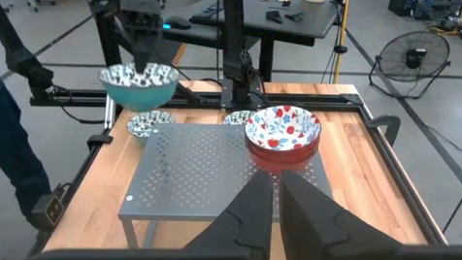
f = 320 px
Euclidean distance, fingertips → the top blue-green bowl at (142,91)? No need to be exact. ~0.40m
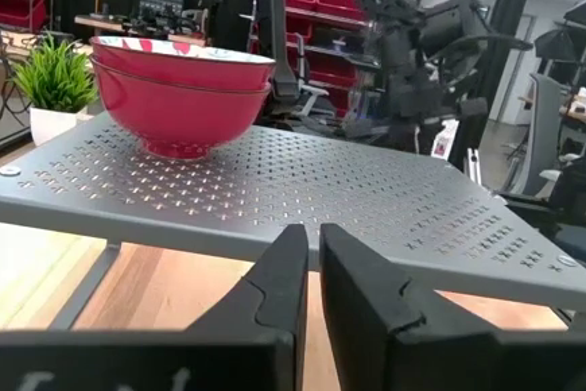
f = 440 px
Euclidean distance, fingertips → the red bowl at (183,119)? No need to be exact. ~0.16m
